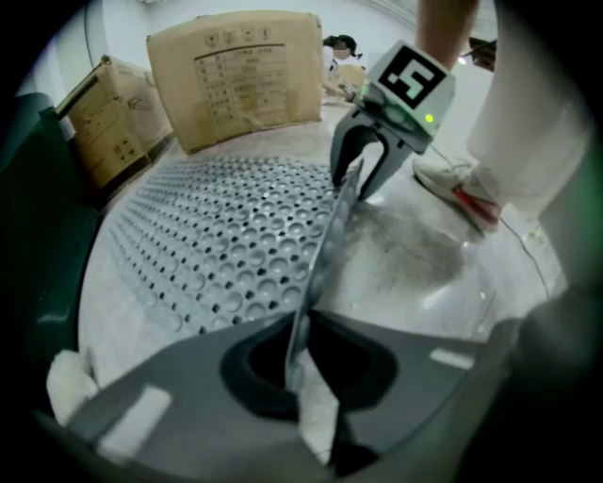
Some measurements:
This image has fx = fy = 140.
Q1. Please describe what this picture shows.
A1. Two gripper devices hold the edge of a grey, bumpy mat on a pale floor, with cardboard boxes behind it and a person standing to the right.

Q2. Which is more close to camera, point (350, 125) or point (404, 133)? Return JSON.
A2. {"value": "point (404, 133)"}

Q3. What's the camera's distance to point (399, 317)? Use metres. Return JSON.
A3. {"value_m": 0.124}

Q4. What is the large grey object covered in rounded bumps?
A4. A textured mat

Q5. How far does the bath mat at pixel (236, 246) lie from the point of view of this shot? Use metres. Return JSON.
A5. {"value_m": 0.168}

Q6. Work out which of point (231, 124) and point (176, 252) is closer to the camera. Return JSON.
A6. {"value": "point (176, 252)"}

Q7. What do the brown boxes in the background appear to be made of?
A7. They appear to be made of cardboard.

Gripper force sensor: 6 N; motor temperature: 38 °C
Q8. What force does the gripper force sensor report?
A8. 6 N

